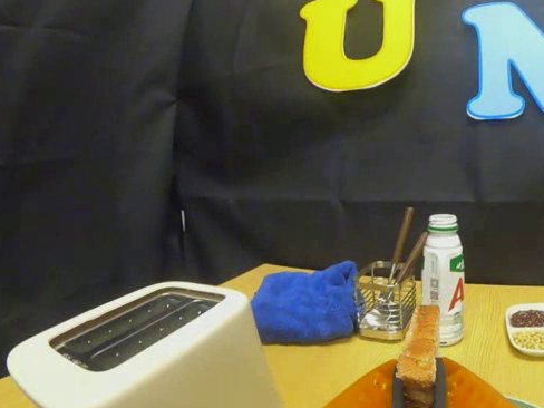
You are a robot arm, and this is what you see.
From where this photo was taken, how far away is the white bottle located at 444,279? I'd estimate 44.0cm.
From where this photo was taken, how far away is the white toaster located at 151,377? The depth is 20.7cm.
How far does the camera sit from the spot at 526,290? Around 56.7cm.
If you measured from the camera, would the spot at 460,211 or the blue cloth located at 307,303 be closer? Looks like the blue cloth located at 307,303.
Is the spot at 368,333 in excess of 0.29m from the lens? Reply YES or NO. YES
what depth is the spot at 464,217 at About 66.2cm.
